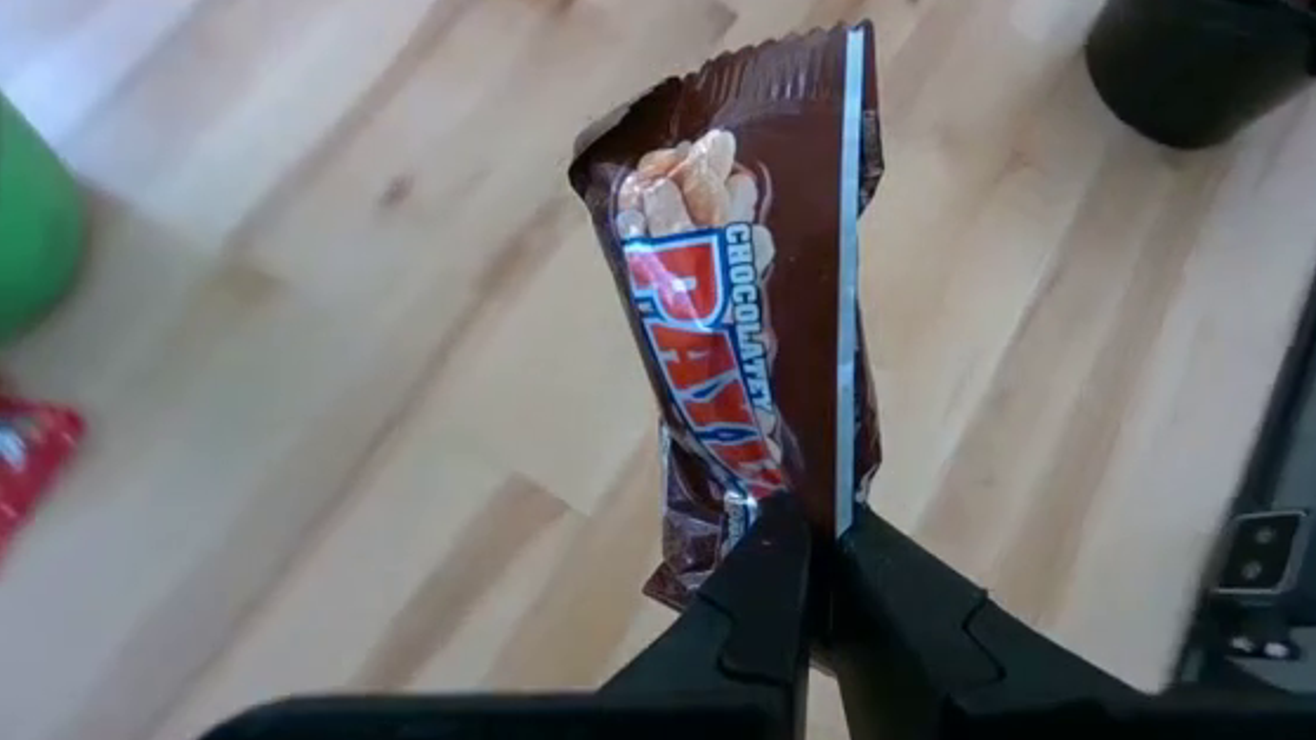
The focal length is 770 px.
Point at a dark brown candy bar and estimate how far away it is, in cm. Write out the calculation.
Position in the image: (725, 170)
Edge pixels: (712, 60), (791, 491)
Size in the image = √((791 − 712)² + (491 − 60)²) = 438 px
Actual size ≈ 5.5 cm
Distance = focal length × actual size ÷ size in the image = 770 × 5.5 ÷ 438 = 9.7 cm
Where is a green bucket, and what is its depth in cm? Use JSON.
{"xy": [31, 185], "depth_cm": 30.7}
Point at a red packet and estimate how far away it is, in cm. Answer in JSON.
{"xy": [31, 427], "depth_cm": 32.0}
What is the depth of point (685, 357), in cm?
10.0
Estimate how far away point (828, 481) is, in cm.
10.0
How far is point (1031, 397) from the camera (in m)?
0.393
